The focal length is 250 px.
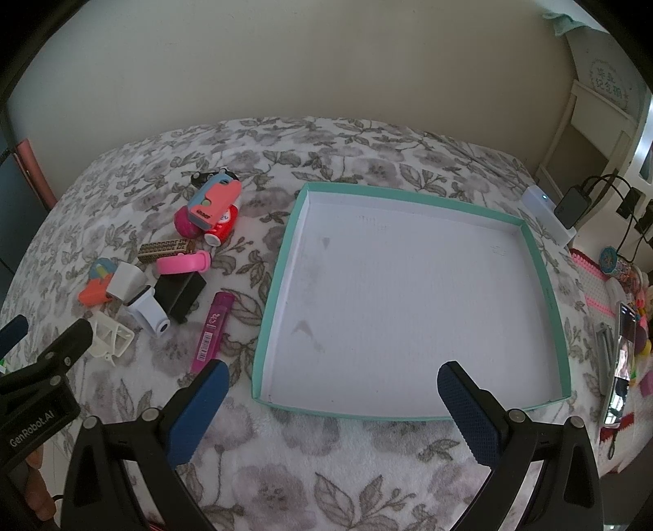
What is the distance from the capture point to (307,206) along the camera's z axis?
28.3 cm

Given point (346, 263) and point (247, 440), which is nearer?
point (247, 440)

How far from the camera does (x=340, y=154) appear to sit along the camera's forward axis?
0.353m

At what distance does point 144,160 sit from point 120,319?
0.415 meters

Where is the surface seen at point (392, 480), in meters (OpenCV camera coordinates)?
(0.047, 0.148, 0.149)

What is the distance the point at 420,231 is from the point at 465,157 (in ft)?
0.837

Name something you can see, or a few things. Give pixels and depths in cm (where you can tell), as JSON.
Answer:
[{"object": "white clip", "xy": [112, 337]}, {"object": "purple tube", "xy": [212, 333], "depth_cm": 20.0}, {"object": "teal tray", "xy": [543, 286], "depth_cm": 21.6}]

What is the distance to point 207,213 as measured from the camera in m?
0.234

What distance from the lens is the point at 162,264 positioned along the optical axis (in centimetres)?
19.8

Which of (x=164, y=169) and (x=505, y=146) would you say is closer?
(x=164, y=169)

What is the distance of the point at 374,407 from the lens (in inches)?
7.06

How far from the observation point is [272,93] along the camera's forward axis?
0.424 m

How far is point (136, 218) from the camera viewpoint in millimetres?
295

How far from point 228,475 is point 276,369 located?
4.07 inches

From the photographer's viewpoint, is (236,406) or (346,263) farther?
(346,263)

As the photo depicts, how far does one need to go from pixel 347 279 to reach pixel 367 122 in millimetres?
382

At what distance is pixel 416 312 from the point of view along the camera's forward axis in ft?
0.721

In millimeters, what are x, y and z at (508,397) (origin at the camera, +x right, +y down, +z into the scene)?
(166, 102, 175)
